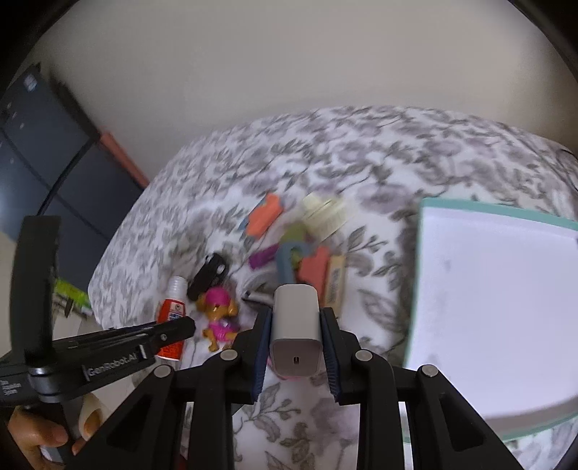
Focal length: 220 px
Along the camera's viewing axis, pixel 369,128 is 0.354 meters out.
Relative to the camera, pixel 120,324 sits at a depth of 0.341 meters.
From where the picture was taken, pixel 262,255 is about 0.274 meters away.
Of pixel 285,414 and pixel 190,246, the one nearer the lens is pixel 285,414.
